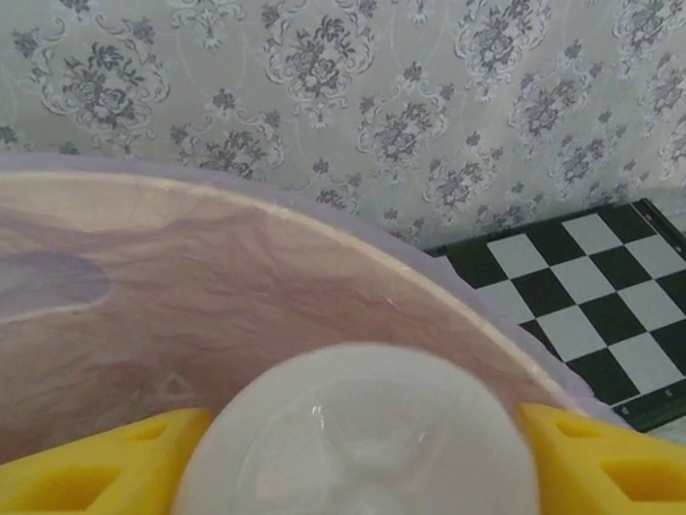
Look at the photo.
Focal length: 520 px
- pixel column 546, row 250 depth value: 450mm
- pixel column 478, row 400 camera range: 81mm
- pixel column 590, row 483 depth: 64mm
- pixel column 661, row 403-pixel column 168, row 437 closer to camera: pixel column 168, row 437
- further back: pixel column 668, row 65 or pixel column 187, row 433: pixel column 668, row 65
